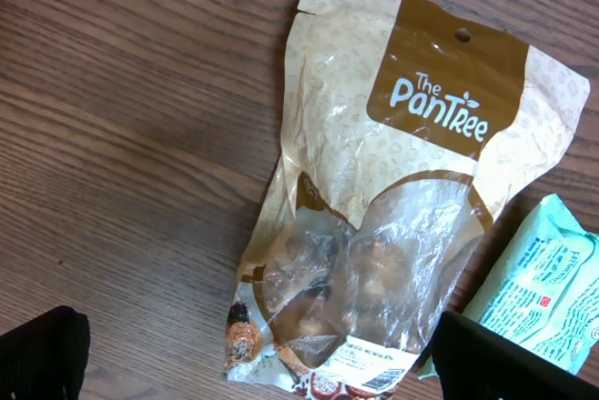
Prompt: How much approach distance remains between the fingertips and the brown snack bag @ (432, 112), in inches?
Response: Approximately 3.5 inches.

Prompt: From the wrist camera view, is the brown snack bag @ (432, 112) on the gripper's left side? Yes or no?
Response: No.

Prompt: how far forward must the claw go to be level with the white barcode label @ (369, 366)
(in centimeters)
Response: That'd be 6.0 centimeters.

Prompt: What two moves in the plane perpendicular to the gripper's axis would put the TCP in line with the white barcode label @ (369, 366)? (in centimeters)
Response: You'd move 6.1 centimeters right and 8.8 centimeters down.

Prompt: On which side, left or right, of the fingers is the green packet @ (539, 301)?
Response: That's right.

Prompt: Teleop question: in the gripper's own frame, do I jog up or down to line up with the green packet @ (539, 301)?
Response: You'd move down.

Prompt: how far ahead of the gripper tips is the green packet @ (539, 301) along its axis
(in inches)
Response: 3.0 inches ahead.

